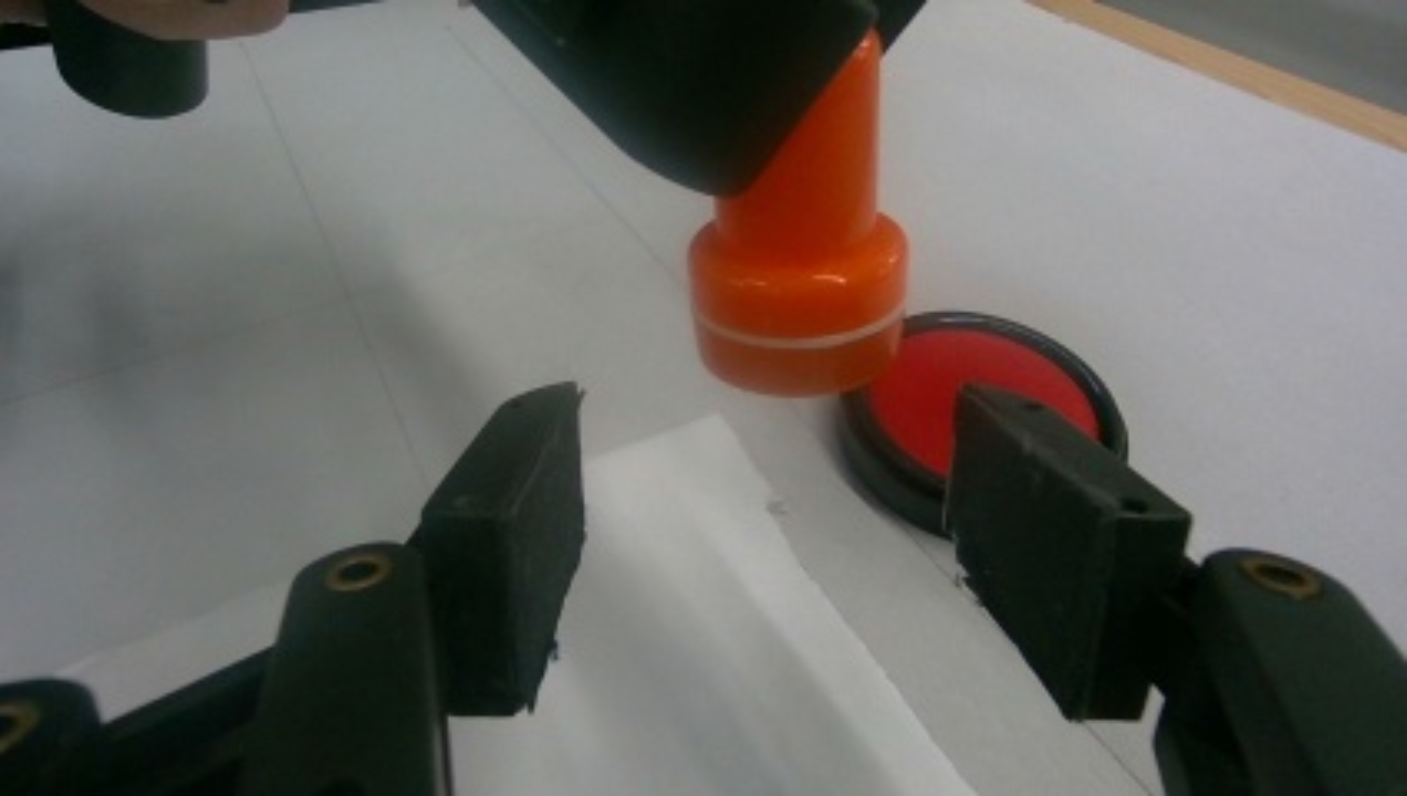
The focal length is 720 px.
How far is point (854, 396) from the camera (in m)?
0.178
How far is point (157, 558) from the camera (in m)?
0.158
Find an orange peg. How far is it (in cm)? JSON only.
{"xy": [798, 257], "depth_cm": 7.6}
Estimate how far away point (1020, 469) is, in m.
0.081
